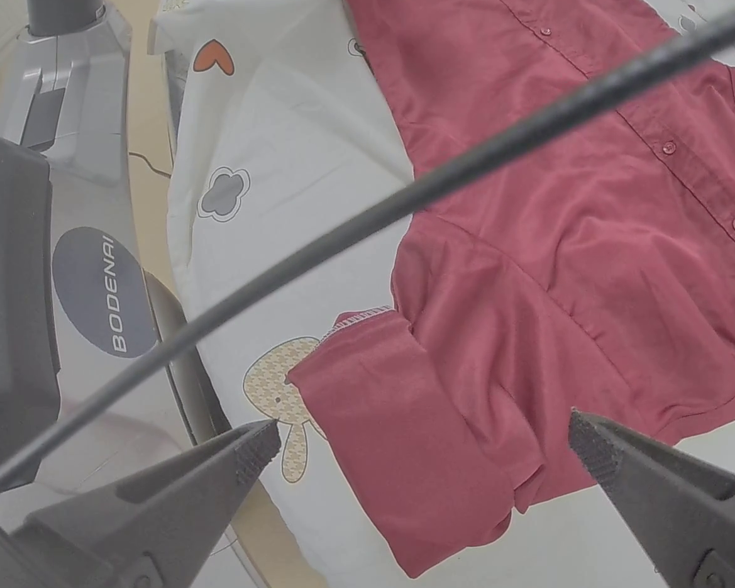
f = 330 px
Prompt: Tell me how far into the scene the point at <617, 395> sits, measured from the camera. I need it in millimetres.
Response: 162mm

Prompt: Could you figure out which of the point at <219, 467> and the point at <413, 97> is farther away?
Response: the point at <413, 97>

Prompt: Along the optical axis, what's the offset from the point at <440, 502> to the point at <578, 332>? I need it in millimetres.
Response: 37mm

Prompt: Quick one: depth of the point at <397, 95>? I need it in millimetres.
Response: 233mm

